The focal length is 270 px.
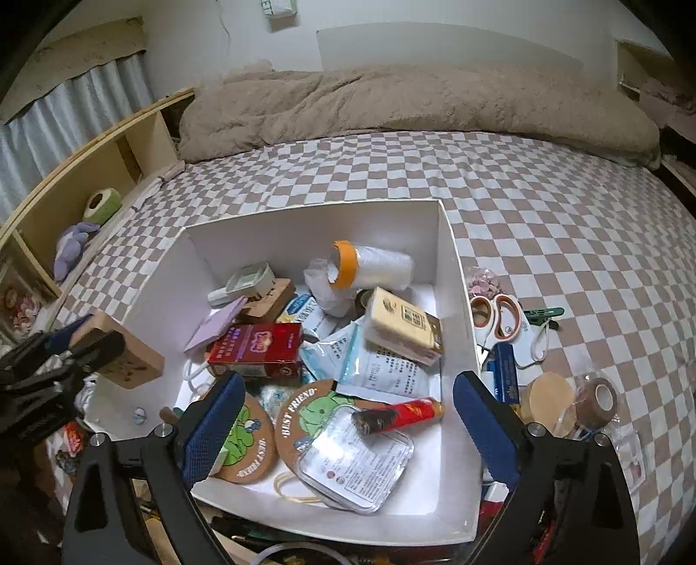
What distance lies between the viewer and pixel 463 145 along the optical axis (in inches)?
23.10

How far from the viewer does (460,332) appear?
171 millimetres

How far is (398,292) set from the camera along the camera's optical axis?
1.000ft

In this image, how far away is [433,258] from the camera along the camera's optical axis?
27.6 cm

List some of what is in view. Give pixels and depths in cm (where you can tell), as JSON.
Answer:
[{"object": "beige duvet", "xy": [413, 100], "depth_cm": 63.3}, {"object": "clear plastic case", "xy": [357, 456]}, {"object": "tape roll", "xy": [603, 400]}, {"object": "wooden disc", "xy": [550, 398], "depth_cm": 18.0}, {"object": "red tube", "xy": [400, 415], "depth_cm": 18.6}]

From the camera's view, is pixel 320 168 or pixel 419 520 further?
pixel 320 168

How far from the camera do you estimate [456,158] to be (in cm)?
53.3

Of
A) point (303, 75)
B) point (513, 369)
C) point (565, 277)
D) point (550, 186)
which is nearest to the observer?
point (513, 369)

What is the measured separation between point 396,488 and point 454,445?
0.219 ft

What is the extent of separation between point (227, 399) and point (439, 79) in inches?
37.32

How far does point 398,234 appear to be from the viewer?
264 millimetres

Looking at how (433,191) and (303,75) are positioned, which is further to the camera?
(303,75)

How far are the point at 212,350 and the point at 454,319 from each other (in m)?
0.22

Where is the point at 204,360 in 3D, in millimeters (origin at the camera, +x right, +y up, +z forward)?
(-180, -76, 288)

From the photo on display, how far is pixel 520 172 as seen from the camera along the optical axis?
1.555 feet

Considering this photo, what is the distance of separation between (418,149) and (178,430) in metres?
0.70

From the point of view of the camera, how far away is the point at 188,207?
22.39 inches

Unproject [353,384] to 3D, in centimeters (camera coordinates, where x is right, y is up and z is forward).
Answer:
(0.2, -7.3, 21.9)
